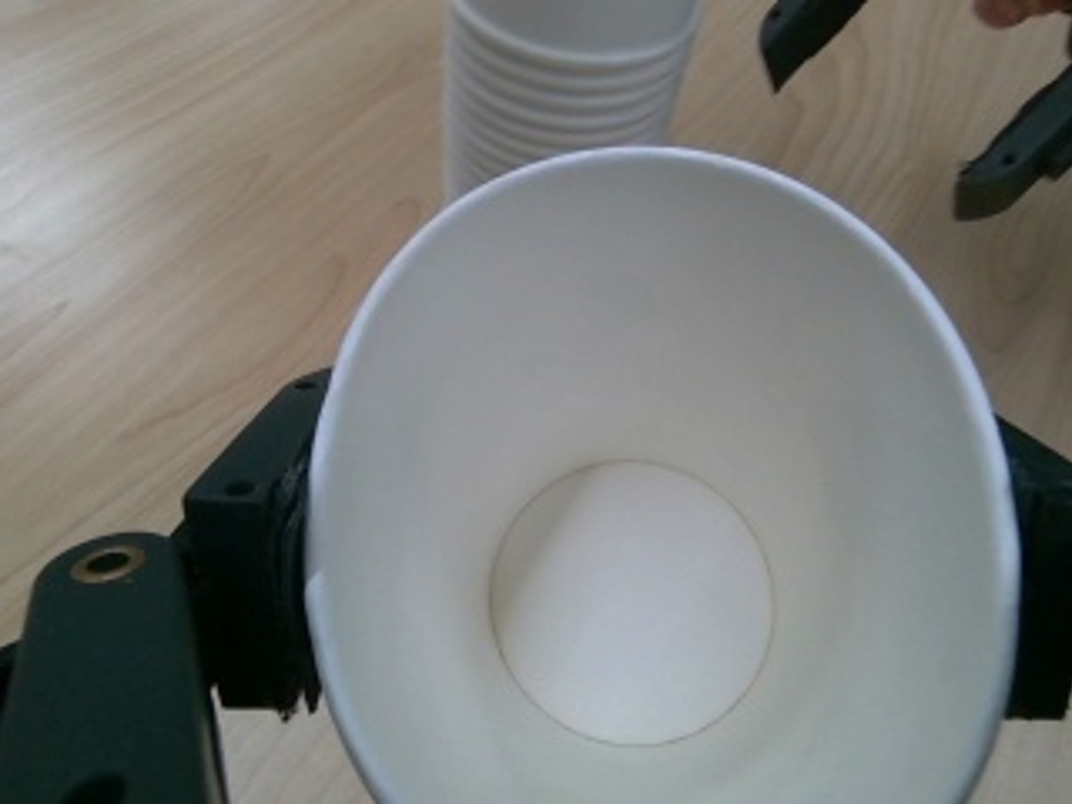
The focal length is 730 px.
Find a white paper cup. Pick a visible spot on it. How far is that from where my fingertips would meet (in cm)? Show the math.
Where the fingertips would meet: at (598, 450), depth ≈ 11.4 cm
White paper cup: at (661, 591), depth ≈ 11.4 cm
Forward = object depth - fingertip depth = 11.4 - 11.4 = 0.0 cm
Right of the fingertips ≈ 1.0 cm
Down from the fingertips ≈ 2.2 cm
Total distance = √(forward² + right² + down²) = √(0.0² + 1.0² + 2.2²) = 2.4 cm
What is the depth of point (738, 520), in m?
0.113
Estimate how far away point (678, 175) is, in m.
0.083
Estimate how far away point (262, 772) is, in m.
0.178
